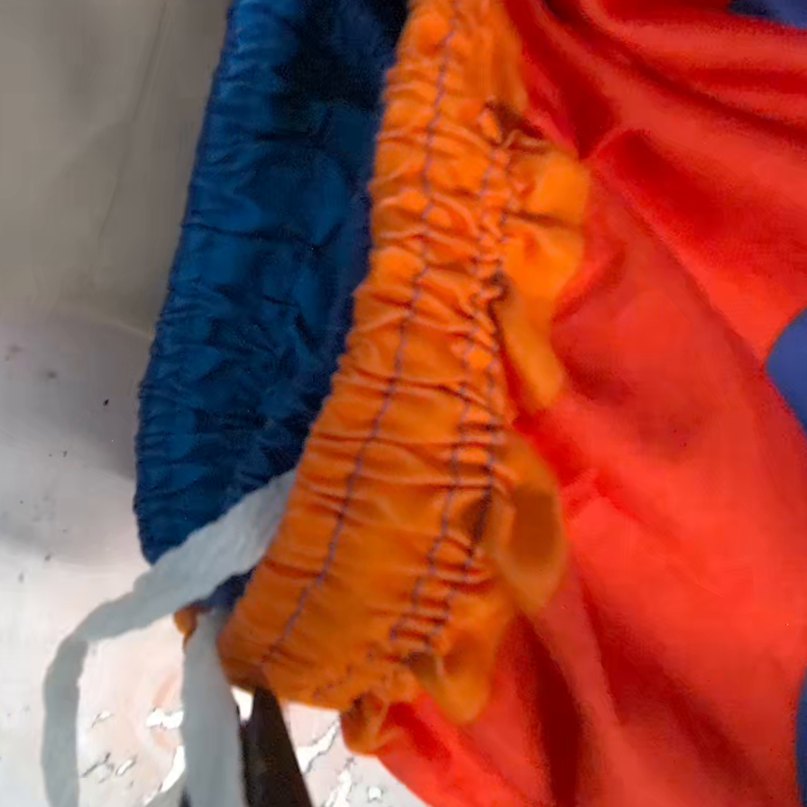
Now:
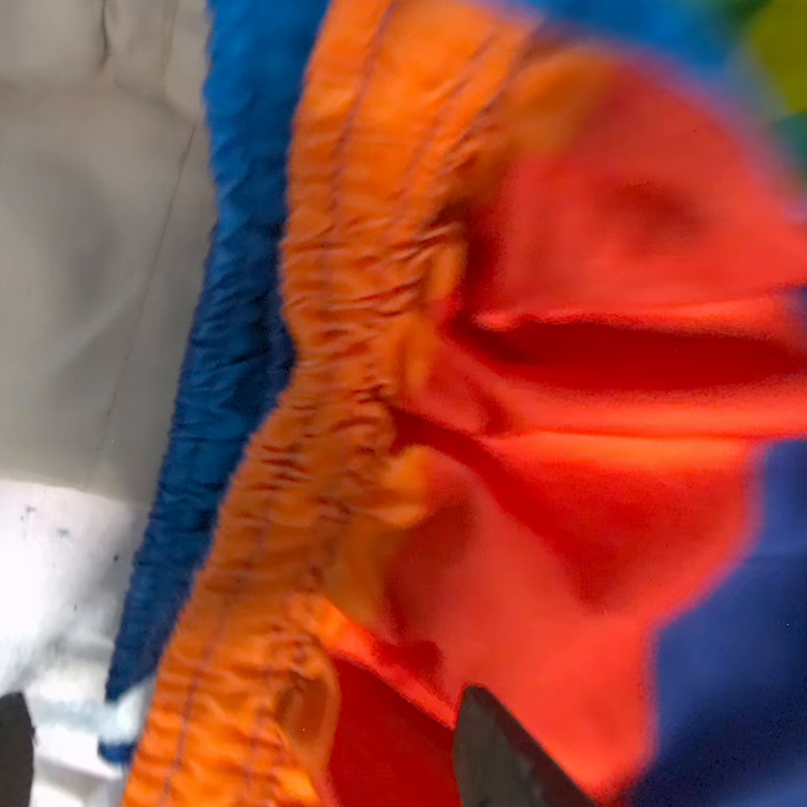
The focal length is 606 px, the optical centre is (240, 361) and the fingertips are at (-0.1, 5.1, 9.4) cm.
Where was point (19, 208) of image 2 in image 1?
[6, 9]
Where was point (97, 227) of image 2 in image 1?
[87, 36]
